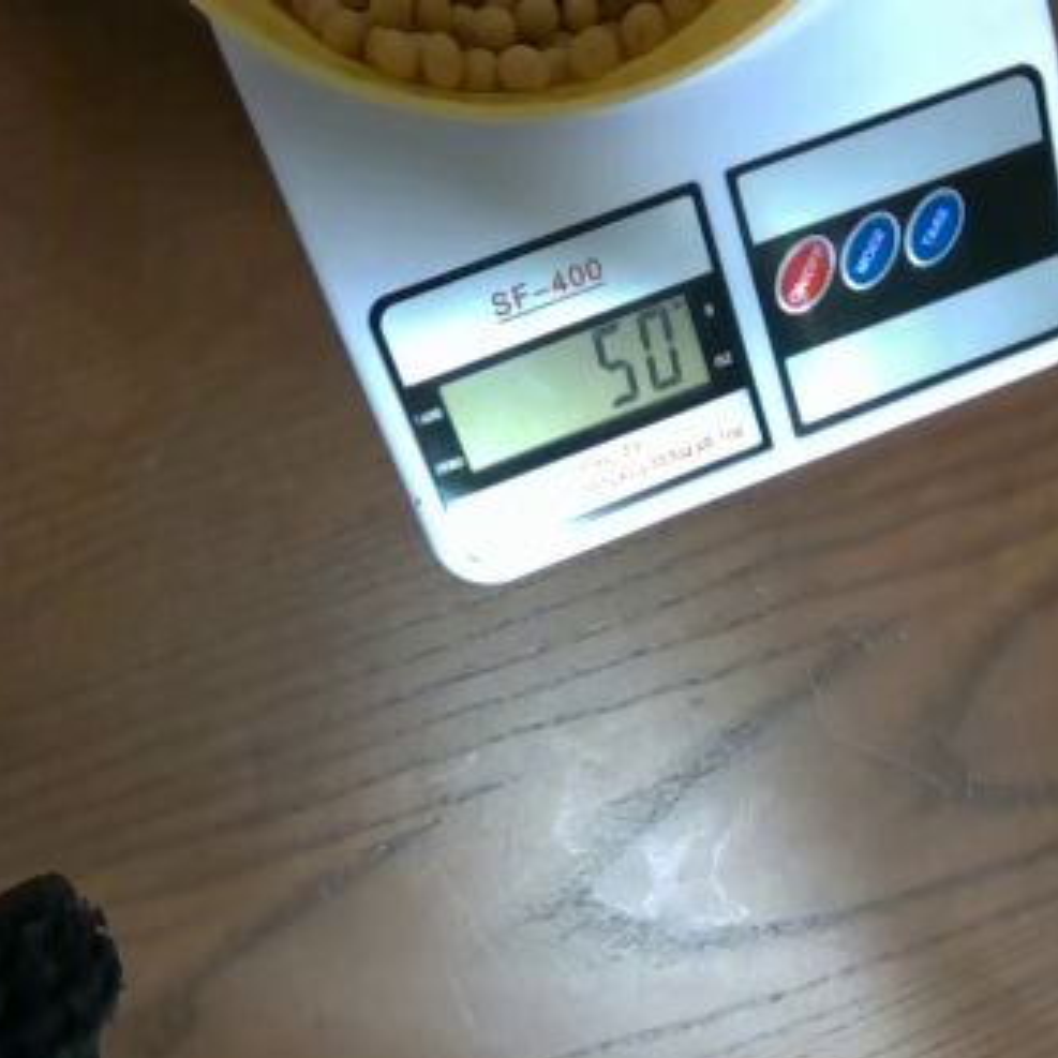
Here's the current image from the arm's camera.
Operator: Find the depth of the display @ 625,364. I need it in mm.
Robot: About 207 mm from the camera.
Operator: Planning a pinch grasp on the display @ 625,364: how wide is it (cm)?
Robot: That'd be about 1.8 cm.
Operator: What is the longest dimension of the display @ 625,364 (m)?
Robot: 0.052 m end to end.
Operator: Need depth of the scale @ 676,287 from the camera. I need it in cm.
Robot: That's 20.5 cm.
